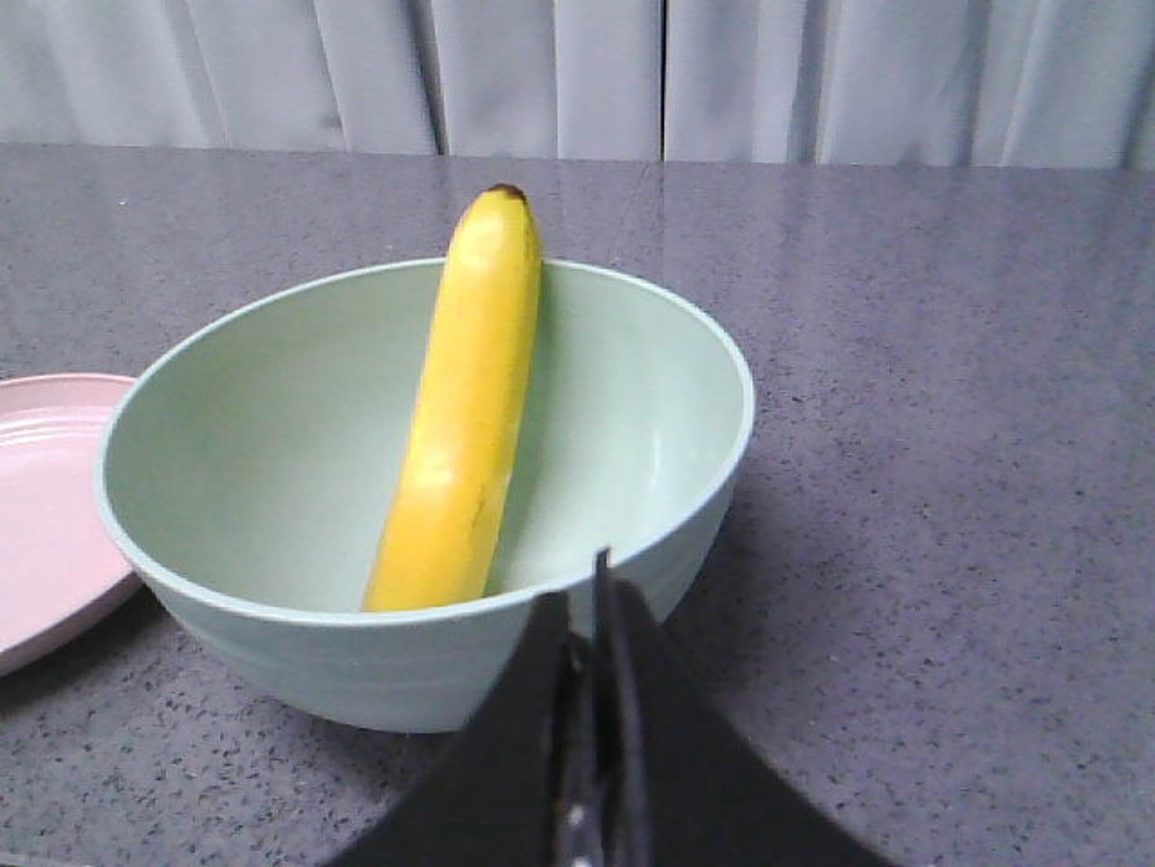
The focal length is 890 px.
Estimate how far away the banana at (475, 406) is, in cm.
32.7
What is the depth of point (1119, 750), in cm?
27.3
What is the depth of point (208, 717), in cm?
29.9
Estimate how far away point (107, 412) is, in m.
0.430
